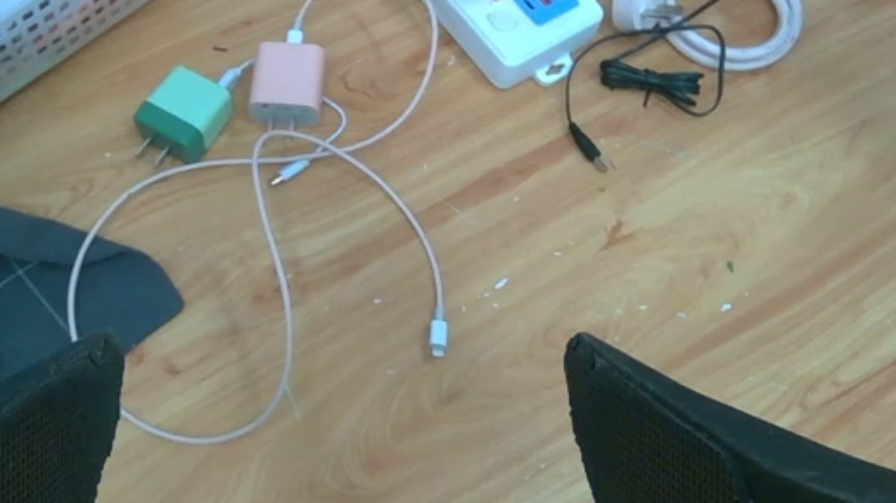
Is the strip near (480, 7) leftwards compared to the claw? Return JSON.
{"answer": false}

How far forward of the tool tip is the strip near (480, 7), along the tool axis? [meters] Roughly is fine. Return JSON.
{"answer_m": 0.32}

